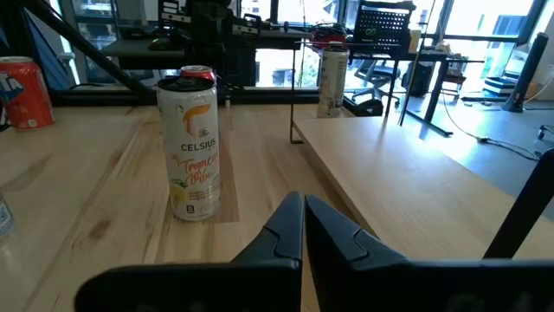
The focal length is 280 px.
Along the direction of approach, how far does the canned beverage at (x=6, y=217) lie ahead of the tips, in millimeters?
155

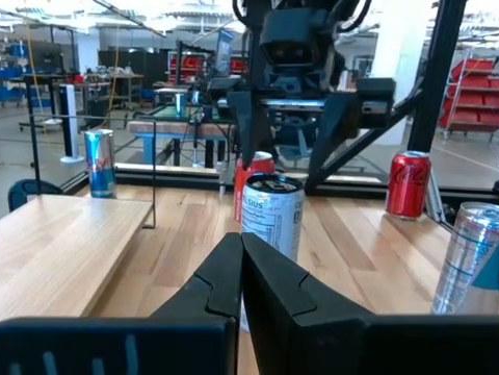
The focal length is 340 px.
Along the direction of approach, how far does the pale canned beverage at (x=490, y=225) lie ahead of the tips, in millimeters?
180

